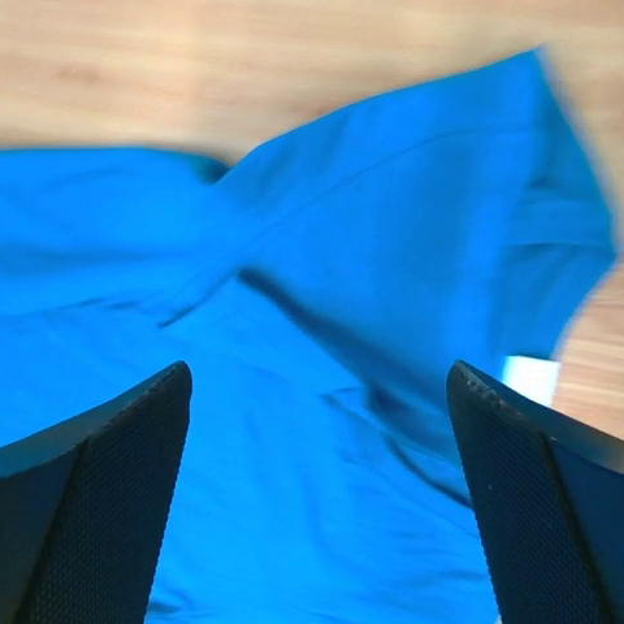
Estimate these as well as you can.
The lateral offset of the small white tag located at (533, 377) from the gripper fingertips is one hundred nine millimetres to the right.
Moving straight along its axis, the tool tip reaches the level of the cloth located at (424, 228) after one hundred eleven millimetres.
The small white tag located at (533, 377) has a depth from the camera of two hundred fifty-nine millimetres.
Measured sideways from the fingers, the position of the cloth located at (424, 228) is fifty millimetres to the right.
